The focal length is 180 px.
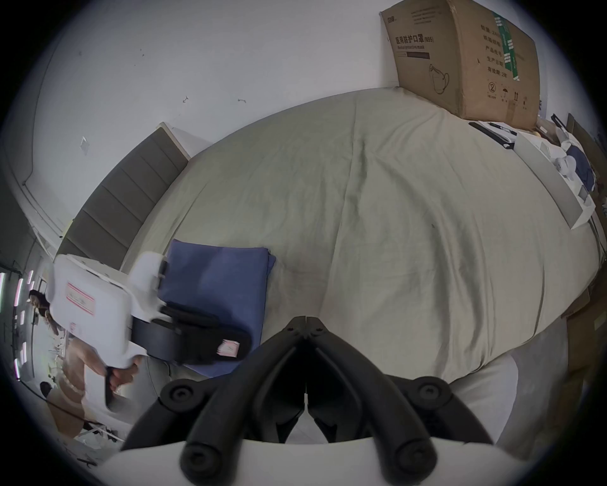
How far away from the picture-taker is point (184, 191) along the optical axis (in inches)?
24.97

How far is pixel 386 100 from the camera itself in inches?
20.90

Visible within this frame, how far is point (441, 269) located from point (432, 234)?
5.0 centimetres

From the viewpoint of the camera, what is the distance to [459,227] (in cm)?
18.9

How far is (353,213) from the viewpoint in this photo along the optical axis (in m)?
0.26

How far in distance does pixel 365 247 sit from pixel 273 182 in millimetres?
266

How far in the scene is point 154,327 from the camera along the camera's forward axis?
11.7cm

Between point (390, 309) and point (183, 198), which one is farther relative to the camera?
point (183, 198)

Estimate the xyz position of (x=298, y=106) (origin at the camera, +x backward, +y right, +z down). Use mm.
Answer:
(-803, -28, -748)

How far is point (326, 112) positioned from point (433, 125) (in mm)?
419

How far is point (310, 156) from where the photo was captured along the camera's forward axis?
15.90 inches

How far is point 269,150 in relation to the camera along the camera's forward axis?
516 mm

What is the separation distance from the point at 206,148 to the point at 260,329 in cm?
132.5

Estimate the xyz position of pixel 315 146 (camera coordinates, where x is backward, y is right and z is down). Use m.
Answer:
(-0.423, 0.033, -0.250)

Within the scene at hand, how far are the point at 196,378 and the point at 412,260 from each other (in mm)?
360

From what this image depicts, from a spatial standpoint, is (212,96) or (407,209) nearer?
(407,209)

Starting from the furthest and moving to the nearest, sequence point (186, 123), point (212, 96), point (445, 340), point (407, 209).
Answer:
point (186, 123)
point (212, 96)
point (407, 209)
point (445, 340)

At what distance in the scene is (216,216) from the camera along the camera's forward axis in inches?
15.79

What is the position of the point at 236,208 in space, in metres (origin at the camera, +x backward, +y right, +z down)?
(-0.385, -0.151, -0.079)

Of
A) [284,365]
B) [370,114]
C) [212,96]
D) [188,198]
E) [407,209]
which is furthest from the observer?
[212,96]

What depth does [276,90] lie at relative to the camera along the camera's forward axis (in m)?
0.78

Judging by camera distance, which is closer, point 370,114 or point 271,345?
point 271,345

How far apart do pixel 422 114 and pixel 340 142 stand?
32.4cm
